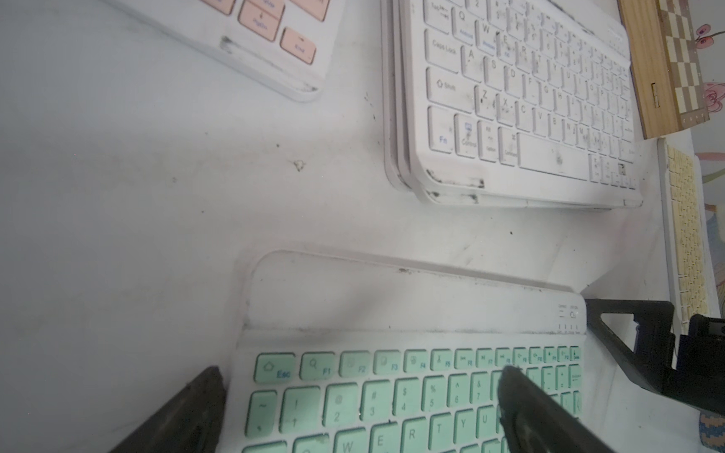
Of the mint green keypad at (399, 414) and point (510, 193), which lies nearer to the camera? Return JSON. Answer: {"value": "mint green keypad at (399, 414)"}
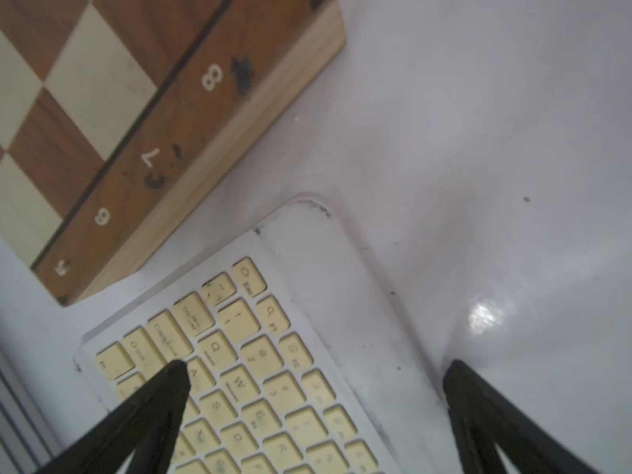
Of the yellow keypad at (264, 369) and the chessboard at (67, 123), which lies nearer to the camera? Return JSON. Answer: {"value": "chessboard"}
